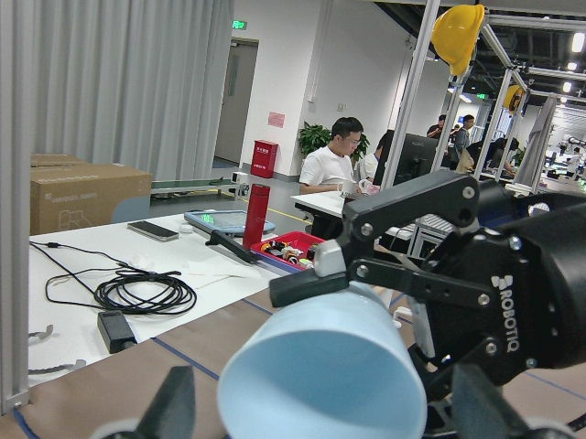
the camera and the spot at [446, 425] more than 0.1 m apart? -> Yes.
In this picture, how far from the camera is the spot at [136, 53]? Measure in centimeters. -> ~374.4 cm.
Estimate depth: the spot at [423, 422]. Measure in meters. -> ~0.163 m.
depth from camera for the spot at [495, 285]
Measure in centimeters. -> ~20.5 cm.
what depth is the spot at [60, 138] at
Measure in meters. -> ~3.475 m.
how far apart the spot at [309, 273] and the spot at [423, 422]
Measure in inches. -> ~3.1 in.
